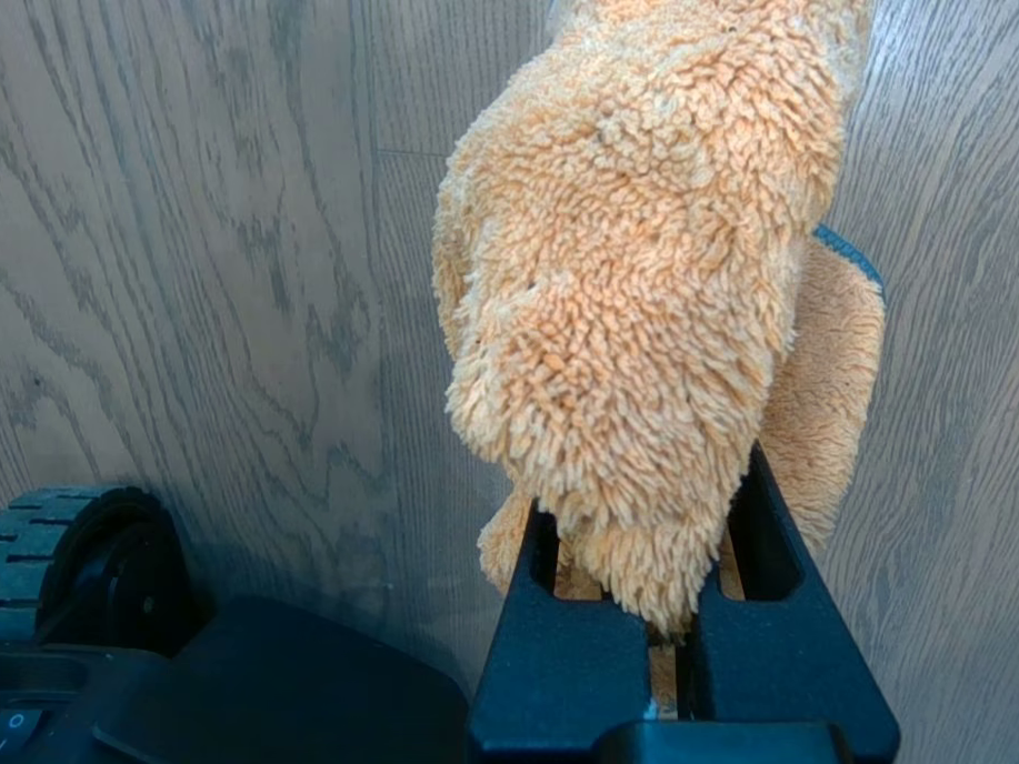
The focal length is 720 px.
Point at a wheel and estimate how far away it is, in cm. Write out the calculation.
Location: (30, 556)
Edges: (4, 510), (70, 591)
Size in pixels = √((70 − 4)² + (591 − 510)²) = 104 px
Physical size ≈ 6.3 cm
Distance = focal length × physical size / size in pixels = 720 × 6.3 / 104 = 43.6 cm
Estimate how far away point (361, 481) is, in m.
0.491
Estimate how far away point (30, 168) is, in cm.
40.1
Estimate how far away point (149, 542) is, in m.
0.479
